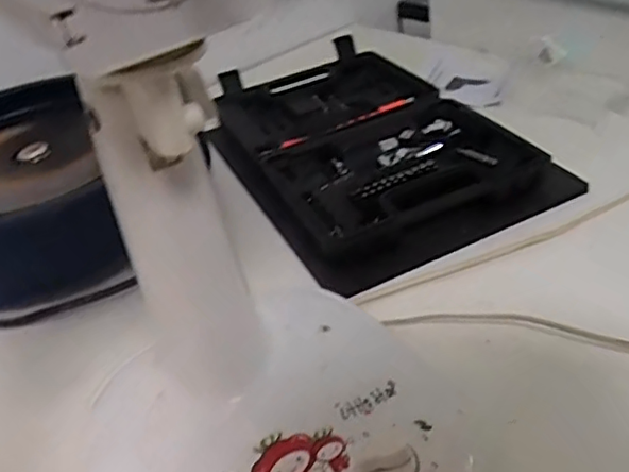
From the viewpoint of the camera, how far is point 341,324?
391 mm

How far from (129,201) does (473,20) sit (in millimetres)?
582

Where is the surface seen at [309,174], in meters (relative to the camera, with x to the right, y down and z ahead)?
(-0.004, -0.057, 0.589)

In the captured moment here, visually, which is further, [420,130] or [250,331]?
[420,130]

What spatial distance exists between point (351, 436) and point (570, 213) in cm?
30.8

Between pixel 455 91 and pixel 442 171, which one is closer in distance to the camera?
pixel 442 171

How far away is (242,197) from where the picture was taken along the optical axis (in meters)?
0.623

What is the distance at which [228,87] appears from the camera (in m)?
0.729

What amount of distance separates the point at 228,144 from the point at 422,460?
0.465 meters

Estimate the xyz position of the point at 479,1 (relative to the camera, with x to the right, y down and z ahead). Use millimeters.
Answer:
(190, -269, 714)

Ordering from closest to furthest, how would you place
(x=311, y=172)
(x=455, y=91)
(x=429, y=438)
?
(x=429, y=438) → (x=311, y=172) → (x=455, y=91)

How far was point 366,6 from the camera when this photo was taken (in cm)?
108.1

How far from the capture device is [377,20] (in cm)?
109.0

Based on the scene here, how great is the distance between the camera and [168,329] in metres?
0.343

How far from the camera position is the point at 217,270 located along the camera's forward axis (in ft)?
1.064

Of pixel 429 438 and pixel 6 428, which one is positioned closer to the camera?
pixel 429 438

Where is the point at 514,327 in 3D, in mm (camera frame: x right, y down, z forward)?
(134, 61, 414)

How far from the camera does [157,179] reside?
11.08 inches

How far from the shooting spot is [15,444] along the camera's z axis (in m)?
0.406

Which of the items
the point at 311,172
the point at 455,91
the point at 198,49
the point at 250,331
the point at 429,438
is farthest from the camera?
the point at 455,91

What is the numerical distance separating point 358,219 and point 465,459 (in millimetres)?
239

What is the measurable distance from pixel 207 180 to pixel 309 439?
5.54 inches

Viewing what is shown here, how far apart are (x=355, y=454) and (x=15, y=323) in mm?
320
